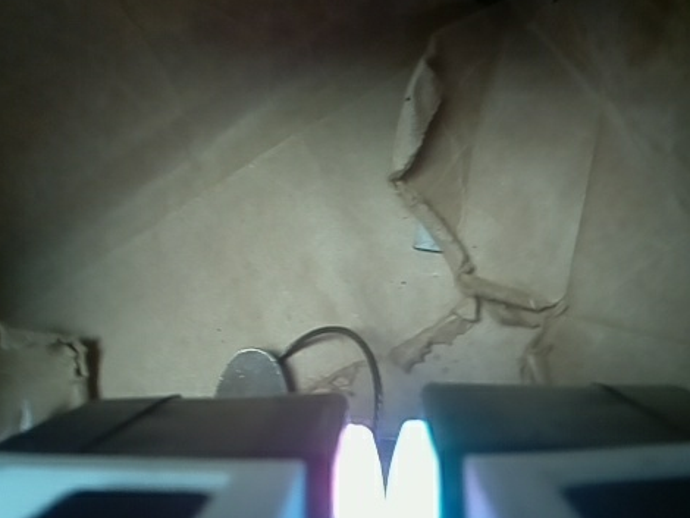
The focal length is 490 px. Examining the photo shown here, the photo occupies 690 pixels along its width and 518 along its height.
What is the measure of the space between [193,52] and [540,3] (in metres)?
0.089

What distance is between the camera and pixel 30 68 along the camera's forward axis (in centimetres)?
11.3

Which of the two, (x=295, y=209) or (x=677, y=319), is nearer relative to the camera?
(x=677, y=319)

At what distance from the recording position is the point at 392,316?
0.119 metres

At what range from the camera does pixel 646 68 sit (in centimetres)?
10.6

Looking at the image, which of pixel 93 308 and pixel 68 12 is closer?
pixel 68 12

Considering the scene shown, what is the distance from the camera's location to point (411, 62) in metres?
0.130

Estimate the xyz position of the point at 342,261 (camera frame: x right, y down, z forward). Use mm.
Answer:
(-1, 1, 124)

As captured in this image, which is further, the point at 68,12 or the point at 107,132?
the point at 107,132

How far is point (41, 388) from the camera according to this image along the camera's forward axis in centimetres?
12.8

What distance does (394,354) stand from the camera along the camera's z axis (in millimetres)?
117

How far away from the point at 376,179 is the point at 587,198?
0.052 m

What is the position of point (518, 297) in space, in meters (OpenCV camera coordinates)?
(0.041, 0.009, 0.113)

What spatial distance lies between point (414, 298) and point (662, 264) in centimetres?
5.8

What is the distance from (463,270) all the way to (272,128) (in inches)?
2.55

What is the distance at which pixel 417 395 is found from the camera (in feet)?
0.374

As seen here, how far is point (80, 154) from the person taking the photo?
0.430ft

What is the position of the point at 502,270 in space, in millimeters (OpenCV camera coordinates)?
(38, 3, 115)

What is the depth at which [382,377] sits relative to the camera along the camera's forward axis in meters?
0.117

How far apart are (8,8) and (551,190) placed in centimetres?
12.9

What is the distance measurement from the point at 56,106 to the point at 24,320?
6.1cm
